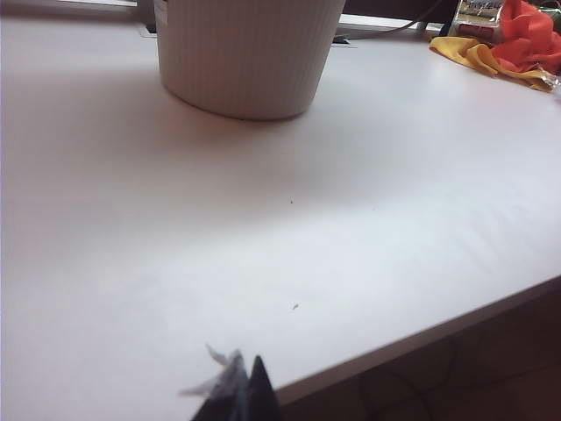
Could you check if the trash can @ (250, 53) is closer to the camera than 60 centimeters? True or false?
True.

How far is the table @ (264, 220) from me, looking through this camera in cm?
31.5 centimeters.

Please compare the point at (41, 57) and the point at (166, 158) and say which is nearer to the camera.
The point at (166, 158).

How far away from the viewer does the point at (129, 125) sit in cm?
38.4 centimeters.

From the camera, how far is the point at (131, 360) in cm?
20.8 centimeters.

